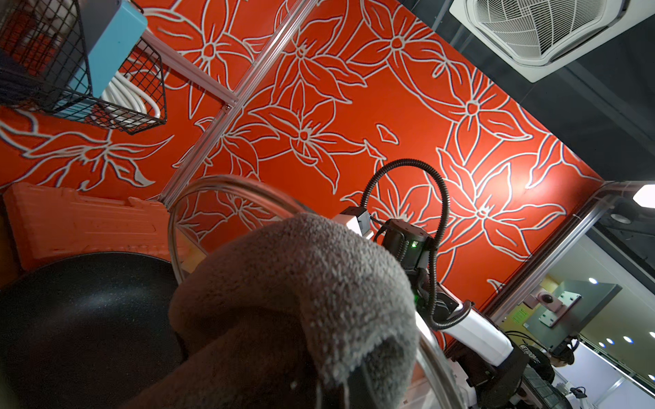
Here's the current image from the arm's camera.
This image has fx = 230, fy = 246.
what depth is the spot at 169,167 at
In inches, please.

Roughly 28.7 in.

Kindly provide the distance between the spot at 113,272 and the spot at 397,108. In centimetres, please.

Roughly 75.9 cm.

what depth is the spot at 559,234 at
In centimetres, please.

Roughly 64.8 cm.

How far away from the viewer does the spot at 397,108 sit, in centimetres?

Roughly 69.5 cm.

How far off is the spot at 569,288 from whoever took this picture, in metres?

Roughly 0.630 m.

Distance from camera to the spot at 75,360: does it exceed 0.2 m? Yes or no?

Yes.

